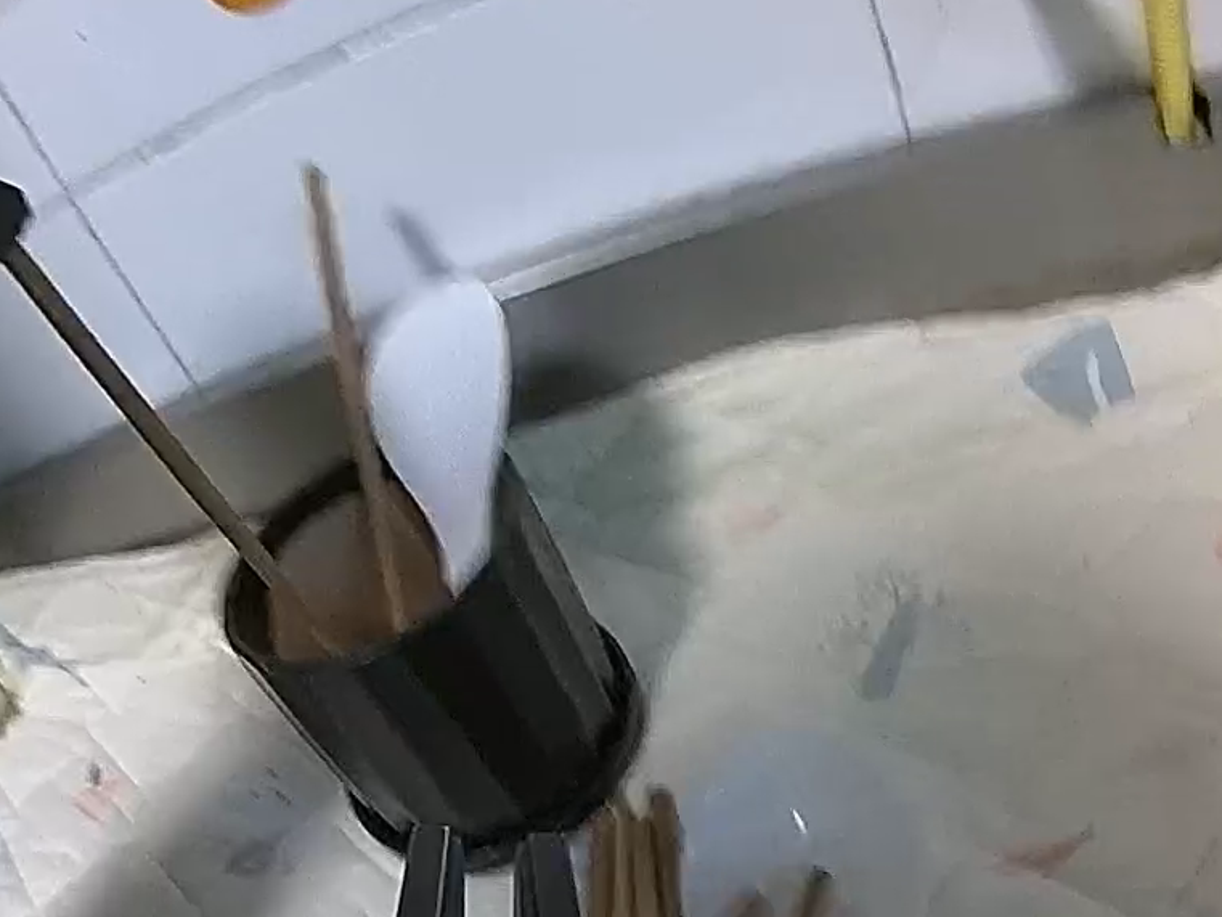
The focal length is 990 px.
Query: Can u tell how long the white spoon seen at (442, 350) is
Answer in a sentence.
Result: End to end, the white spoon seen at (442, 350) spans about 3.5 inches.
Query: Let me check the distance from the black holder seen at (495, 720) to the quilted cloth seen at (1192, 670). Answer in a sentence.
Result: The straight-line distance between the black holder seen at (495, 720) and the quilted cloth seen at (1192, 670) is 8.9 inches.
